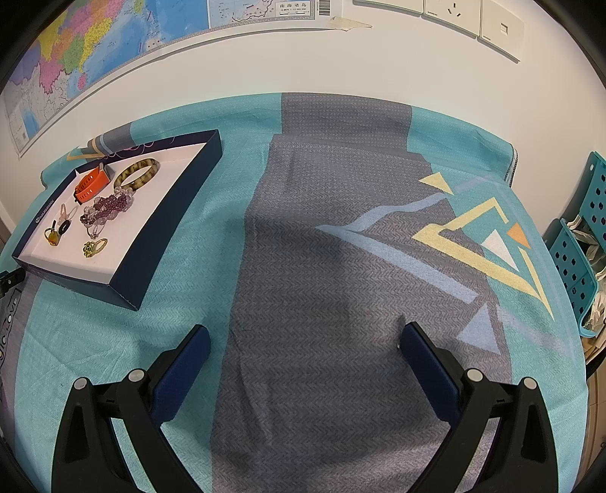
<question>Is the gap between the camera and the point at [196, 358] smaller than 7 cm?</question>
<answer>no</answer>
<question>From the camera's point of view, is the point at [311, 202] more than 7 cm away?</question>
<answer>yes</answer>
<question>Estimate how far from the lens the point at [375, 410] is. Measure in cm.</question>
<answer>approximately 8.7 cm</answer>
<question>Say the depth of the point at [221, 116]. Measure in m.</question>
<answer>approximately 0.252 m</answer>
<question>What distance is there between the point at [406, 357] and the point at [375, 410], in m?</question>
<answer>approximately 0.030 m</answer>
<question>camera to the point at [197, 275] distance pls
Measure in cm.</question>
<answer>approximately 13.4 cm</answer>
